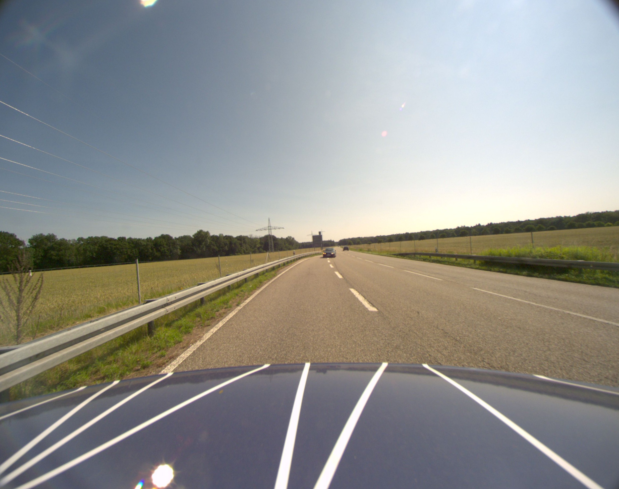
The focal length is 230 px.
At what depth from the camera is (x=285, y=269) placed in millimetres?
17351

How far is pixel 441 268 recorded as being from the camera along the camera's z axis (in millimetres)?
15182

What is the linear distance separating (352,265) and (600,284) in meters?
12.5

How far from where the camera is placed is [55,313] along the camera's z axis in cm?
965

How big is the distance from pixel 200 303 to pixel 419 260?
20.8 metres

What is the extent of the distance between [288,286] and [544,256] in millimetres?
12151

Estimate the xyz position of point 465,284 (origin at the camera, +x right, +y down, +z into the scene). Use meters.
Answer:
(6.49, 1.65, 9.51)

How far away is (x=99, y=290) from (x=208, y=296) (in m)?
19.6

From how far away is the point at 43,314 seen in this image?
31.3 feet

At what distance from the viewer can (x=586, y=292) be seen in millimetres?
7532

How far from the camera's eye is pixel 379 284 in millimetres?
9943

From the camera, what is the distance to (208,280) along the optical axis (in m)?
21.3

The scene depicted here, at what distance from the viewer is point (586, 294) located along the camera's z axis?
722 cm

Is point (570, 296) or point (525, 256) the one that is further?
point (525, 256)

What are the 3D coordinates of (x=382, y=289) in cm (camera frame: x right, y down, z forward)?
(278, 172, 868)

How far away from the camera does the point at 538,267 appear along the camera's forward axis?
10.9 m

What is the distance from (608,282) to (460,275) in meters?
4.67

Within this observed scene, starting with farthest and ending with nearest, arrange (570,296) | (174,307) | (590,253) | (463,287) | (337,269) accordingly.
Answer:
(337,269)
(590,253)
(463,287)
(570,296)
(174,307)

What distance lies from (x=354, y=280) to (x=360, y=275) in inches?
69.1

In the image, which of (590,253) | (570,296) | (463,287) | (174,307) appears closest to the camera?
(174,307)

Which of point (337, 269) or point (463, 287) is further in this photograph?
point (337, 269)

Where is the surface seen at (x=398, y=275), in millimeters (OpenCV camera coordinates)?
(4938, 1722, 12595)

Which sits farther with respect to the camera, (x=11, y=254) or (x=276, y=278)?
(x=276, y=278)
